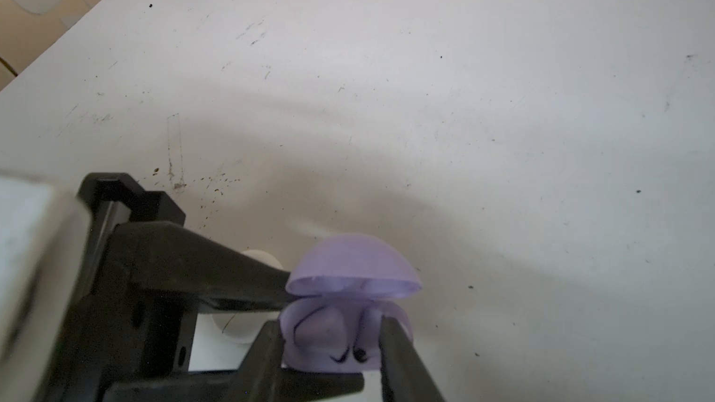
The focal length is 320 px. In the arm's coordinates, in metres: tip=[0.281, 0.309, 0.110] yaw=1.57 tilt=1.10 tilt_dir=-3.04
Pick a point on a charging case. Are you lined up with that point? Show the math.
Charging case: at (355, 261)
Spot straight below the gripper: (330, 340)
Error right in the picture ≈ 0.010 m
Error up in the picture ≈ 0.021 m
Picture right, in the arm's axes = (cos(yaw), sin(yaw)) = (cos(1.57), sin(1.57)) = (0.001, 1.000)
Picture up, in the arm's axes = (-sin(yaw), cos(yaw)) = (-1.000, 0.001)
Move = error right × picture right + error up × picture up = 0.010 × (0.001, 1.000) + 0.021 × (-1.000, 0.001) = (-0.021, 0.010) m
New position = tip + move = (0.281, 0.309) + (-0.021, 0.010) = (0.260, 0.319) m
Length of the move = √((-0.021)² + 0.010²) = 0.023 m
Lined up (within 0.02 m)? 0.023 ≥ 0.02, so no
